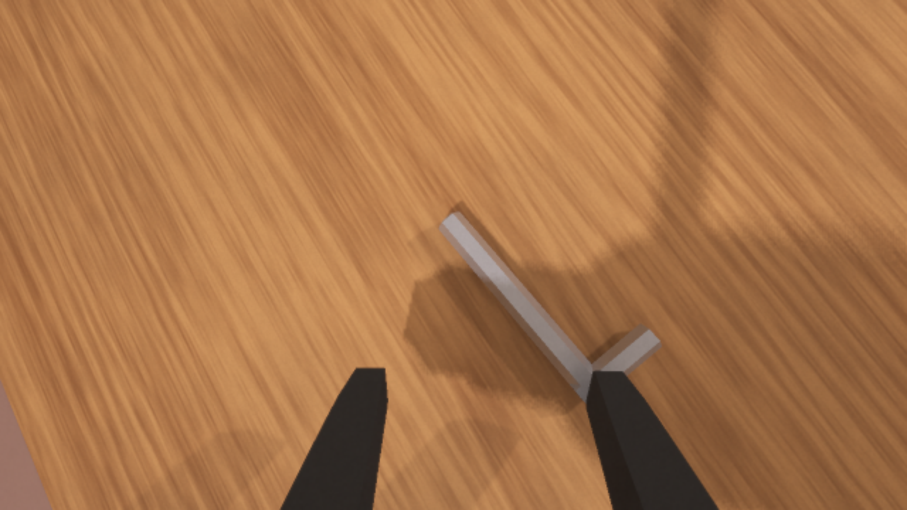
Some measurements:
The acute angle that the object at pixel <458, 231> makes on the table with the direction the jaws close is 50°.
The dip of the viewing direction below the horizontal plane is 79°.
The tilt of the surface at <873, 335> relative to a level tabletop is 0°.
